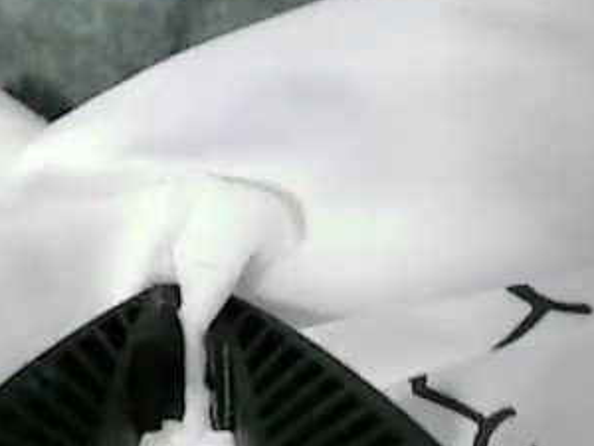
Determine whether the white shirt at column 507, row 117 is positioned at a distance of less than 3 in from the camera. nope
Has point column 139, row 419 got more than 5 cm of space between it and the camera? yep
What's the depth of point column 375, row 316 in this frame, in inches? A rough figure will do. about 5 in
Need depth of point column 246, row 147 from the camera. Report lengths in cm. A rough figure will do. about 12 cm
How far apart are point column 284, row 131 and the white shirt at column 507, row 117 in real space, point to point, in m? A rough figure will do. about 0.03 m
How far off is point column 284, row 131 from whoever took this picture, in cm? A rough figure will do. about 12 cm
